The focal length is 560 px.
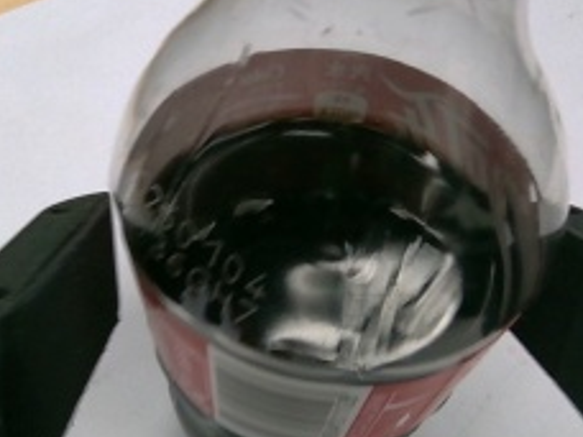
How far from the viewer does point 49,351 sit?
0.251ft

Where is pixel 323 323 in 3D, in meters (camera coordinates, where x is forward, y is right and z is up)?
(0.070, 0.004, -0.013)

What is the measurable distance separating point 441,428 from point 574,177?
4.64 inches

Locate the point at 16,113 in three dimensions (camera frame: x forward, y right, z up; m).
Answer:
(0.219, -0.110, 0.042)

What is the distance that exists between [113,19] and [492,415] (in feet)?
0.749

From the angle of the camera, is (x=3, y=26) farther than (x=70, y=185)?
Yes

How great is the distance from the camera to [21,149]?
209 mm

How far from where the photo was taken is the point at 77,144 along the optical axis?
0.212 meters

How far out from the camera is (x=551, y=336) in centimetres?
9.6

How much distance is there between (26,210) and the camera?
19.2 cm

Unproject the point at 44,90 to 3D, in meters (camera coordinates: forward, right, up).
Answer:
(0.228, -0.103, 0.053)

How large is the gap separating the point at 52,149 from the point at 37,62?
0.054 meters

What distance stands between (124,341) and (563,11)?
0.265m

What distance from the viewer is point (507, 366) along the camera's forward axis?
171 mm

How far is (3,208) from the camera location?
7.55 inches

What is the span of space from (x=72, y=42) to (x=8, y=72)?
31 mm

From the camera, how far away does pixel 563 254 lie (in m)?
0.092

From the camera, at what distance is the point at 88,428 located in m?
0.151

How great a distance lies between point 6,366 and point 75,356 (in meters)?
0.018
